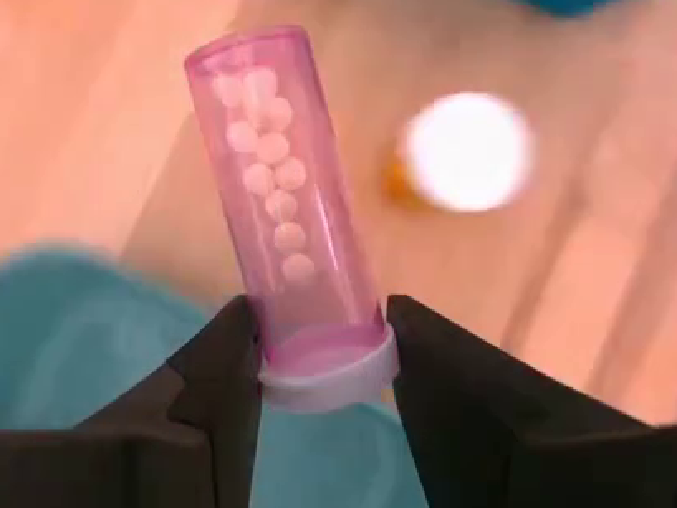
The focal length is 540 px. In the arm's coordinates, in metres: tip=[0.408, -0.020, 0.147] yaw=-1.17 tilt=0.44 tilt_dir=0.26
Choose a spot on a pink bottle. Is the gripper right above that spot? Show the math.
Pink bottle: at (283, 209)
Where the gripper would land: (328, 321)
Offset right in the image ≈ -0.009 m
Offset up in the image ≈ 0.021 m
Image right, in the arm's axes = (cos(yaw), sin(yaw)) = (cos(-1.17), sin(-1.17)) = (0.390, -0.921)
Image up, in the arm's axes = (-sin(yaw), cos(yaw)) = (0.921, 0.390)
Move = offset right × image right + offset up × image up = -0.009 × (0.390, -0.921) + 0.021 × (0.921, 0.390) = (0.016, 0.016) m
Goal = tip + move = (0.408, -0.020) + (0.016, 0.016) = (0.424, -0.004) m
Length of the move = √(0.016² + 0.016²) = 0.023 m
Lined up (within 0.02 m)? 0.023 ≥ 0.02, so no
